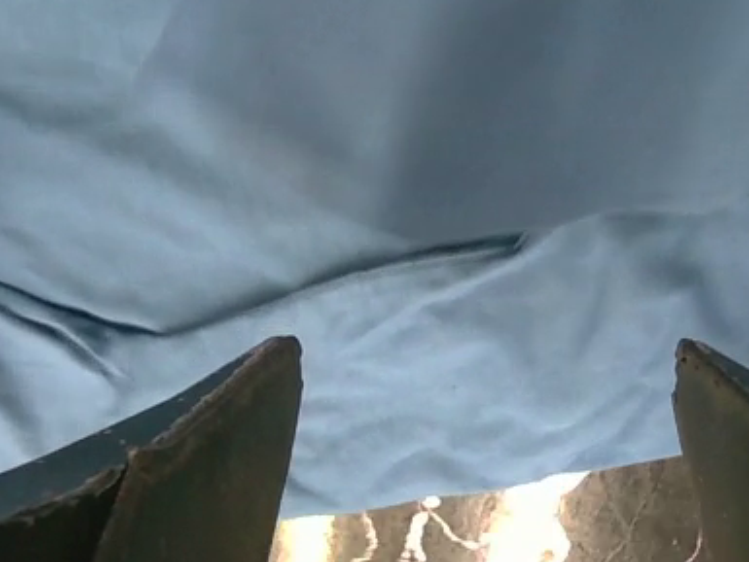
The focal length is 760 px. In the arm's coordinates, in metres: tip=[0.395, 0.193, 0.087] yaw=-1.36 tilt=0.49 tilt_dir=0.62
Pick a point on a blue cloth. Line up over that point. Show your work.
Blue cloth: at (493, 92)
Spot straight below the gripper: (540, 219)
Gap right in the image ≈ -0.013 m
Gap up in the image ≈ 0.036 m
Image right, in the arm's axes = (cos(yaw), sin(yaw)) = (cos(-1.36), sin(-1.36)) = (0.209, -0.978)
Image up, in the arm's axes = (-sin(yaw), cos(yaw)) = (0.978, 0.209)
Move = gap right * image right + gap up * image up = -0.013 * (0.209, -0.978) + 0.036 * (0.978, 0.209) = (0.032, 0.020) m
Goal = tip + move = (0.395, 0.193) + (0.032, 0.020) = (0.427, 0.213) m
Distance to move = sqrt(0.032^2 + 0.020^2) = 0.038 m
Lined up already (within 0.02 m)? 0.038 >= 0.02, so no
